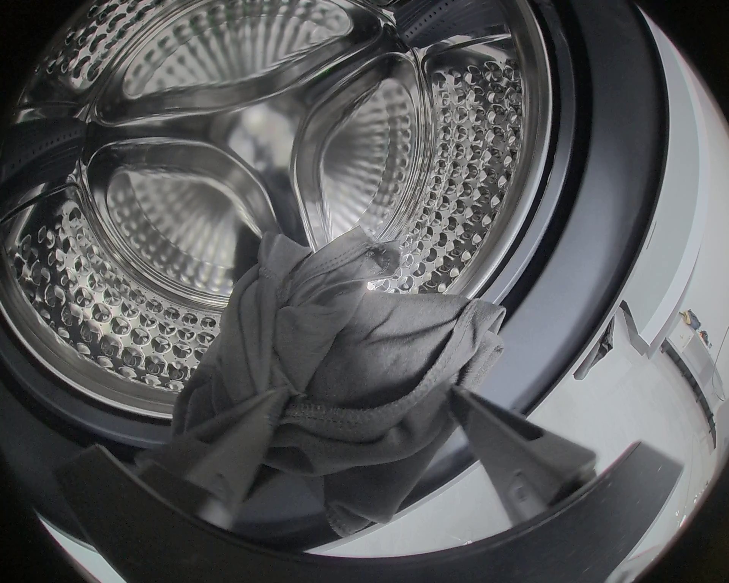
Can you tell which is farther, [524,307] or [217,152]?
[217,152]

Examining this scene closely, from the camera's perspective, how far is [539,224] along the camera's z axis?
91mm

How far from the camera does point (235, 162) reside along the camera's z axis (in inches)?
7.06

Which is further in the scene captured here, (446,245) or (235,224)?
(446,245)

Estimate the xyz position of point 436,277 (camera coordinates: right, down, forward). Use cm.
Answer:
(9.7, -1.8, 25.5)

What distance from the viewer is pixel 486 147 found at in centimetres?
18.7

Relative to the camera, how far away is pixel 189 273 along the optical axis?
21.3 centimetres

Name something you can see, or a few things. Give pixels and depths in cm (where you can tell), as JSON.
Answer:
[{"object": "drum", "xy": [191, 205], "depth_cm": 17.9}, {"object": "grey garment", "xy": [342, 342]}, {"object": "matt dark seal", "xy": [608, 191]}]

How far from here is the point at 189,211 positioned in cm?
18.0

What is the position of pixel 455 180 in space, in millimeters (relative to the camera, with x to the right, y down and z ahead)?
(128, -156, 241)

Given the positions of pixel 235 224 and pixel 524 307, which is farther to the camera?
pixel 235 224

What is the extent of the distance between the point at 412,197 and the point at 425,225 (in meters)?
0.052

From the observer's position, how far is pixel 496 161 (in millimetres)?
184

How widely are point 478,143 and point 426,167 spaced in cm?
9.2

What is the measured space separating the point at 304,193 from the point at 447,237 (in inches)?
7.72

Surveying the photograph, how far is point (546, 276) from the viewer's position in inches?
3.59

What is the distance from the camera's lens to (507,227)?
0.366ft

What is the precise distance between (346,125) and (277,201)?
131mm
